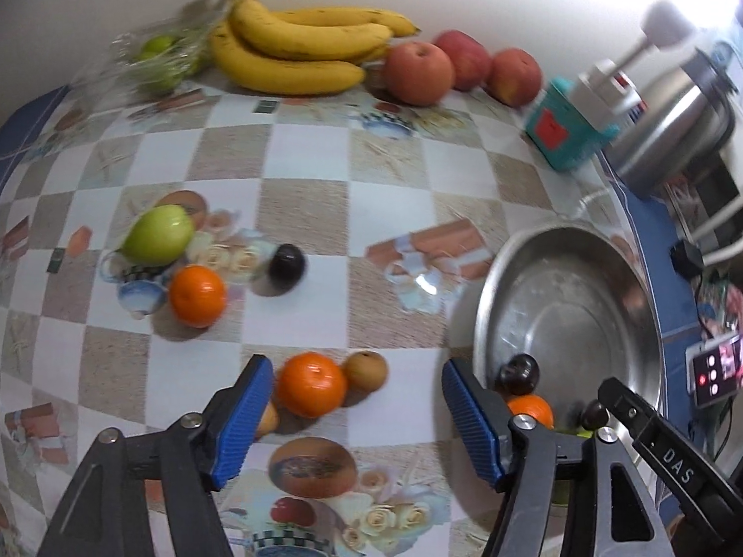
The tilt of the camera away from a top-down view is 22 deg.
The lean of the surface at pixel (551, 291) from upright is 87 deg.
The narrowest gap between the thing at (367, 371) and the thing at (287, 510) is 0.08 meters.
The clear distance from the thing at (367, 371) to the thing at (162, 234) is 0.12 meters.
